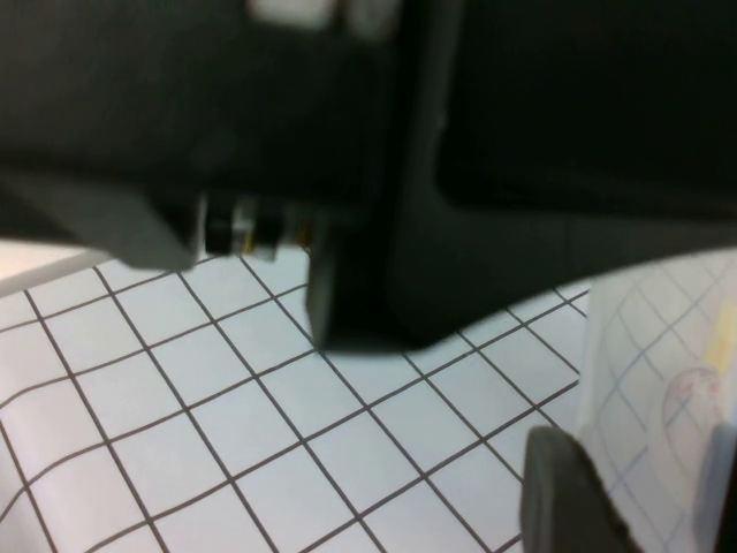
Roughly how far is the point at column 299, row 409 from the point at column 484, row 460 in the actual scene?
9.4 cm

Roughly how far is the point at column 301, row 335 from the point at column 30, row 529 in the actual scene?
15.7 cm

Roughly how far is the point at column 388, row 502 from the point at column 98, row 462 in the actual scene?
13.4 cm

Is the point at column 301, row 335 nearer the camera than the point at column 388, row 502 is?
No

